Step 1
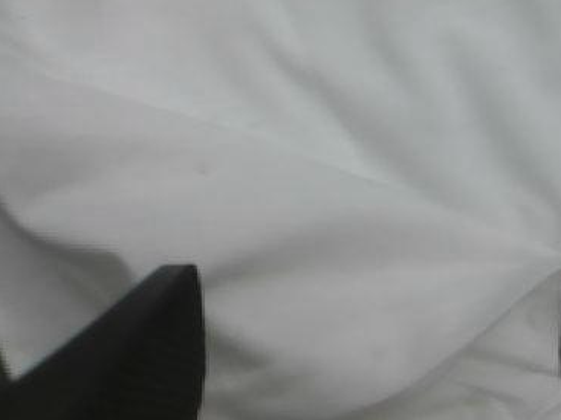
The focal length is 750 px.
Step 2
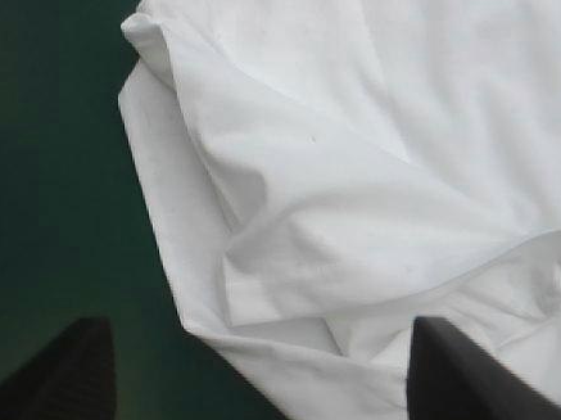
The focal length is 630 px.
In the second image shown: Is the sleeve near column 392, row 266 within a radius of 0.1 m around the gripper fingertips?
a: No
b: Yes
a
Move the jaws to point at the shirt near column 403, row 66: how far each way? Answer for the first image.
0.006 m right, 0.003 m up.
